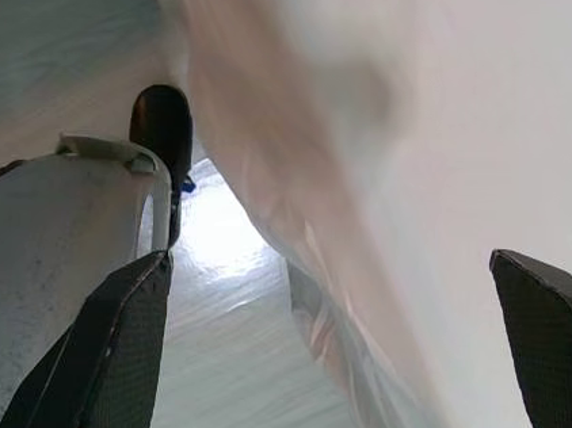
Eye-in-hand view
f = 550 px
Question: What's the depth of pixel 98,340 in this frame (inches)?
Answer: 3.1 in

Question: Depth estimate for pixel 92,52, please. Give it in inches.
Answer: 24.1 in

Question: Camera-to-pixel 145,111 range (inches)?
Answer: 24.8 in

